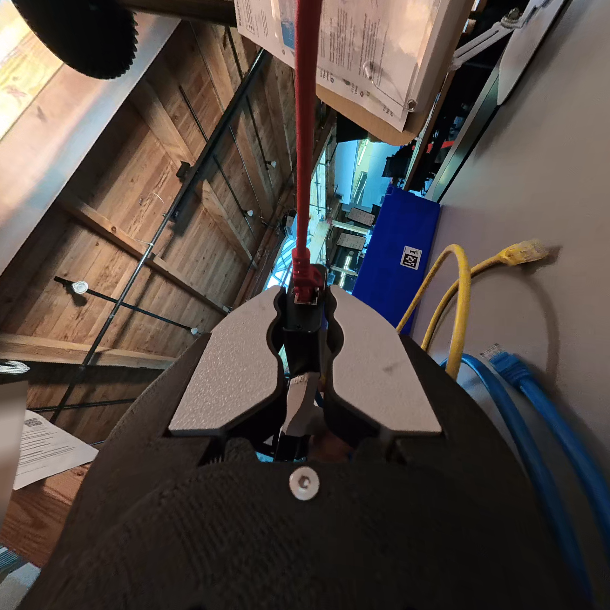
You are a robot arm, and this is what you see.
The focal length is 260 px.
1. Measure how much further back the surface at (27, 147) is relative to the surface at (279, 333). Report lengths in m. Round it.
1.4 metres
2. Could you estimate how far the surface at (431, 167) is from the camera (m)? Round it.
1.9 metres
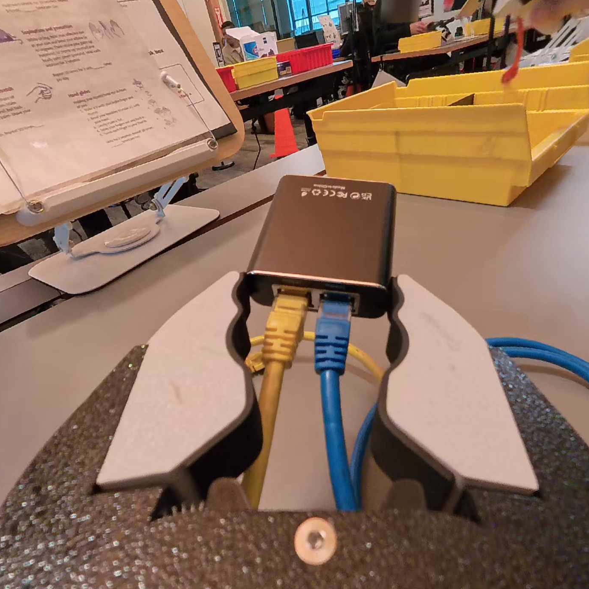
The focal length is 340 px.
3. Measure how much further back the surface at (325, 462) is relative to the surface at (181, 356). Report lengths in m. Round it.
0.1 metres
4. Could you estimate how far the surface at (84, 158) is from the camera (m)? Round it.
0.4 metres
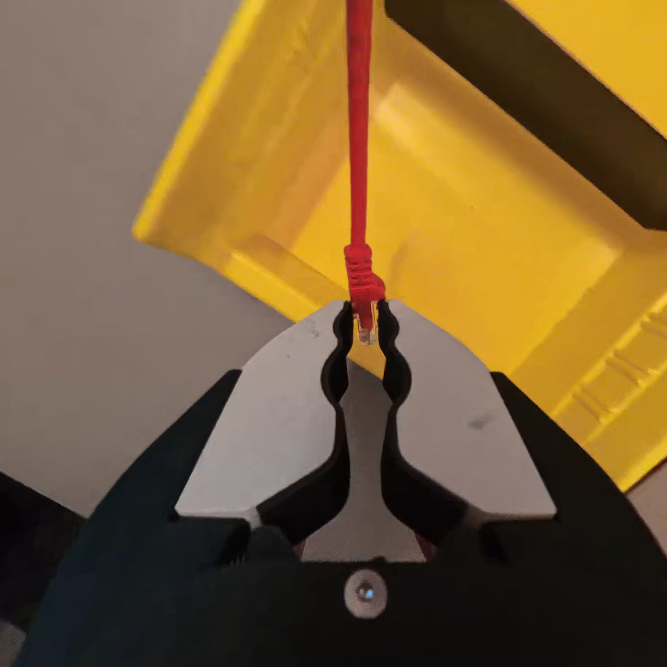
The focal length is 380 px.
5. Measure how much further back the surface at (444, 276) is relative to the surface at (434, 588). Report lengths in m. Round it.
0.2 metres
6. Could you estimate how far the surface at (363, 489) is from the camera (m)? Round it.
0.3 metres
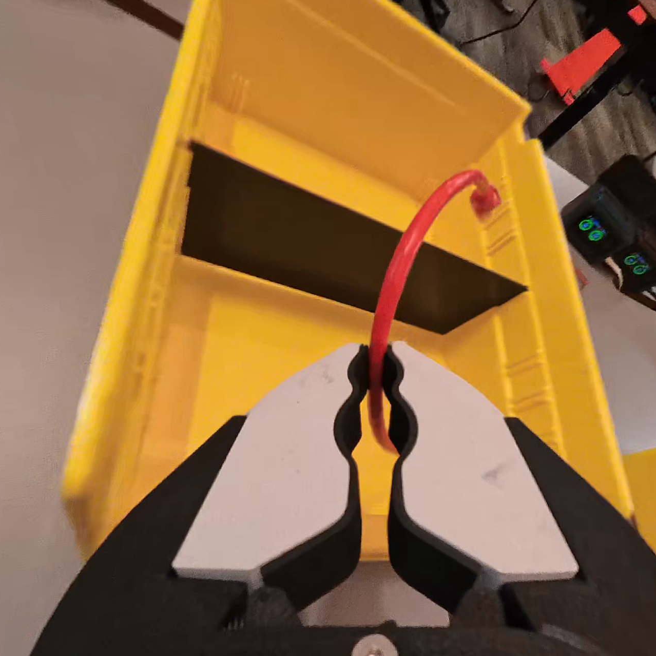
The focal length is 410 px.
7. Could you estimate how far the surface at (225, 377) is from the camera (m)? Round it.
0.2 metres
